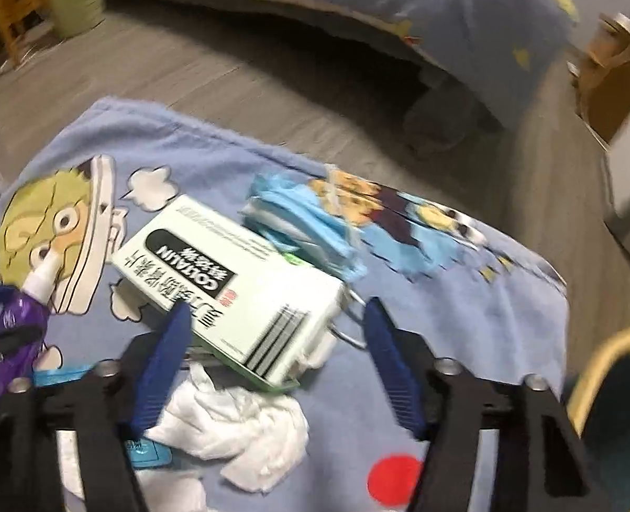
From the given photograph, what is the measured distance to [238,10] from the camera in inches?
26.16

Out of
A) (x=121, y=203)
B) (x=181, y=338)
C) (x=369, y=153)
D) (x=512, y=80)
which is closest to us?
(x=181, y=338)

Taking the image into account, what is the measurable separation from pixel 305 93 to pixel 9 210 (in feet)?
2.06

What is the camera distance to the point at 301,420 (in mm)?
158

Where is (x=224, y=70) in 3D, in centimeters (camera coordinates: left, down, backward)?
(21.3, -44.9, -66.8)

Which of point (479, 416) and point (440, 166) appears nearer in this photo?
point (479, 416)

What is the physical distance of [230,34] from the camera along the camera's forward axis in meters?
0.76

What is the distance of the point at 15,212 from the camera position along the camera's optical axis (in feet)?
0.63

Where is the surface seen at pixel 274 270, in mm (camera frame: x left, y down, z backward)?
(23, 8, -184)

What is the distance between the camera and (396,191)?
0.25 meters

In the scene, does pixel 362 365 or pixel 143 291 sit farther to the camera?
pixel 362 365

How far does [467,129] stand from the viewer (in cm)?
61.7

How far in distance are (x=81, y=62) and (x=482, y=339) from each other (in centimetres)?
114.4

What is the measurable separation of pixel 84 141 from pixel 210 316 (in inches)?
8.72

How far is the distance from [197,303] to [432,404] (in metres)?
0.13

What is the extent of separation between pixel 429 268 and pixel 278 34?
0.88 meters

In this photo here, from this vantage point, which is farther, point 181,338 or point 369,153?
point 369,153

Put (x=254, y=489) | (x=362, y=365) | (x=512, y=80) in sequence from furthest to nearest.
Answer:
1. (x=512, y=80)
2. (x=362, y=365)
3. (x=254, y=489)

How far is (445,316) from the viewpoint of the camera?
8.14 inches

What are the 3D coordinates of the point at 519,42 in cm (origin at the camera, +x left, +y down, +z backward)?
(-33.6, -31.7, -34.4)

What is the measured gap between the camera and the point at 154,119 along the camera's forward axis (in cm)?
25.0

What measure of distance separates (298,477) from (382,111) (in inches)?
27.64

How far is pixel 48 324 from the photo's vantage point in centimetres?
16.6
